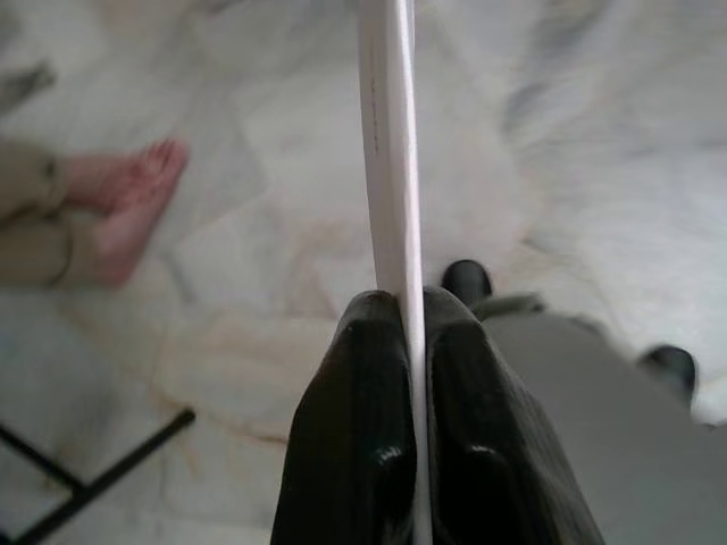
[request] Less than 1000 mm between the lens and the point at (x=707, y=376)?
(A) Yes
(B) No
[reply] A
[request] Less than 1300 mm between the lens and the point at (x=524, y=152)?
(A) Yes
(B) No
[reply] A
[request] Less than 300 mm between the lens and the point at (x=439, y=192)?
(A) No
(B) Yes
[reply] A
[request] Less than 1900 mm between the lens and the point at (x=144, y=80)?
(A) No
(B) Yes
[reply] B
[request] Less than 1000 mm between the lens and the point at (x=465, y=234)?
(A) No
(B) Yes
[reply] B
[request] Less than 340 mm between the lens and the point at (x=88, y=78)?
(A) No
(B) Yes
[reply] A
